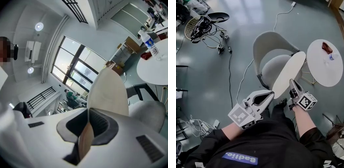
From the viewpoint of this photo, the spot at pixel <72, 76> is 3.86 metres away.
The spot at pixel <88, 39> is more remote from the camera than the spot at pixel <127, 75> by 1.01 metres.
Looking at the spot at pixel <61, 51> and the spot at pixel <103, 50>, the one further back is the spot at pixel <61, 51>.
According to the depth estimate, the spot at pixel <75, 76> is 3.78 metres from the camera.
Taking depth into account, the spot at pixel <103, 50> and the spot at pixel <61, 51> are 3.05 metres apart.
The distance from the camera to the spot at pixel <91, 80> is 3.49 metres.
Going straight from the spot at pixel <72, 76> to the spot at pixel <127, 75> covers 3.51 metres.
